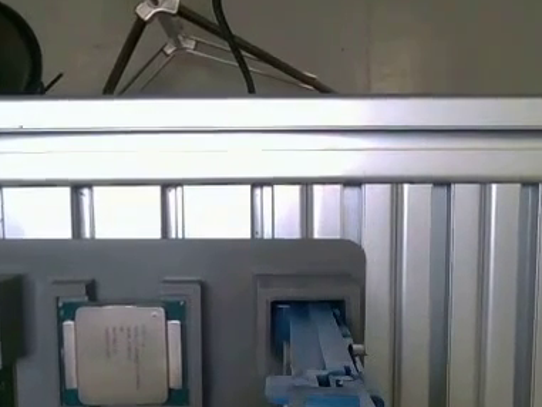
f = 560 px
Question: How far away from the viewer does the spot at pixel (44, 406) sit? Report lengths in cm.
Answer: 23.6cm

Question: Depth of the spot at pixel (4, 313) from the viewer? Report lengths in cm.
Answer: 21.9cm

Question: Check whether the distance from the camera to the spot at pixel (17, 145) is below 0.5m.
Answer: yes

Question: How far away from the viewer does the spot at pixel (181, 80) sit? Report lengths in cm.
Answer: 102.7cm

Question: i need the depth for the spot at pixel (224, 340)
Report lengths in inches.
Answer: 9.3in

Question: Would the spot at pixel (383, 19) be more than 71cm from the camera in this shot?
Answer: yes

